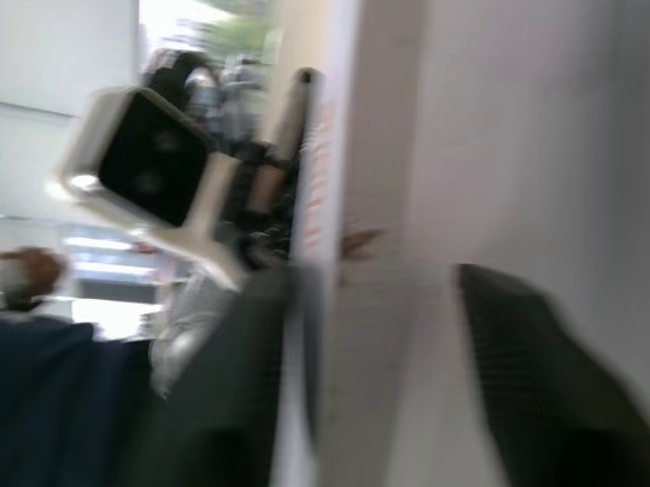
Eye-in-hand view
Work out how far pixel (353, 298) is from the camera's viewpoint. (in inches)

3.5 in

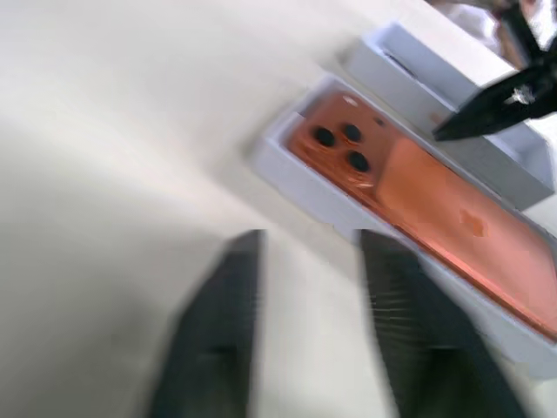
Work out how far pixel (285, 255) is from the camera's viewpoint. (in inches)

5.5 in

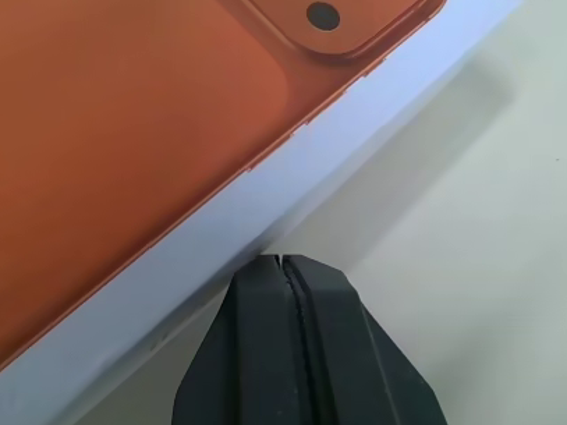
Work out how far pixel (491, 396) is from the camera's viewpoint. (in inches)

4.6 in

